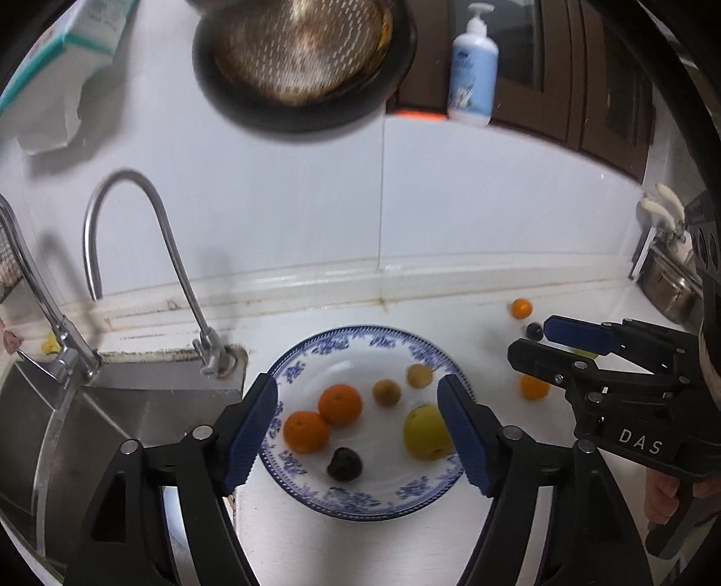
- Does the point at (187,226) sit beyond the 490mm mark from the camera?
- nope
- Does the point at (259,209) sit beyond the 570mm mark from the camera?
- nope
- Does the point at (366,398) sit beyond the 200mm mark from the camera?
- yep
